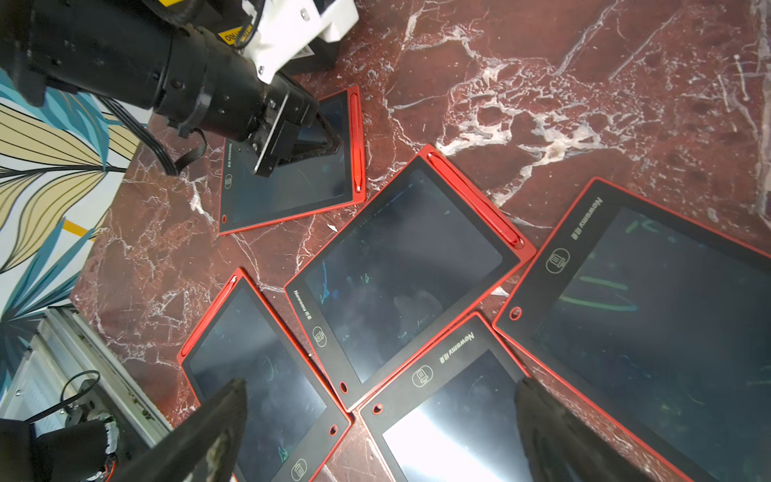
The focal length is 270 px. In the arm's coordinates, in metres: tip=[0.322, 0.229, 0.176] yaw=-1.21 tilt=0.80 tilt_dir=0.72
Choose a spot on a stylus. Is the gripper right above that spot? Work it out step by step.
Stylus: pixel (451, 176)
Spot straight below the gripper: (442, 348)
Error right in the image: about 0.018 m
Error up in the image: about 0.149 m
Image right, in the arm's axes = (cos(yaw), sin(yaw)) = (cos(-1.21), sin(-1.21)) = (0.353, -0.936)
Image up, in the arm's axes = (-sin(yaw), cos(yaw)) = (0.936, 0.353)
Move = error right * image right + error up * image up = 0.018 * (0.353, -0.936) + 0.149 * (0.936, 0.353) = (0.146, 0.036) m
New position = tip + move = (0.322, 0.229) + (0.146, 0.036) = (0.468, 0.265) m
Distance to move = sqrt(0.146^2 + 0.036^2) = 0.150 m
Lined up (within 0.02 m)? 0.150 >= 0.02, so no
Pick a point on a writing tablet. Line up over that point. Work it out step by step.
Writing tablet: pixel (429, 246)
Spot straight below the gripper: (442, 348)
Error right in the image: about -0.006 m
Error up in the image: about 0.086 m
Image right, in the arm's axes = (cos(yaw), sin(yaw)) = (cos(-1.21), sin(-1.21)) = (0.353, -0.936)
Image up, in the arm's axes = (-sin(yaw), cos(yaw)) = (0.936, 0.353)
Move = error right * image right + error up * image up = -0.006 * (0.353, -0.936) + 0.086 * (0.936, 0.353) = (0.078, 0.036) m
New position = tip + move = (0.322, 0.229) + (0.078, 0.036) = (0.400, 0.265) m
Distance to move = sqrt(0.078^2 + 0.036^2) = 0.086 m
Lined up already (within 0.02 m)? 0.086 >= 0.02, so no
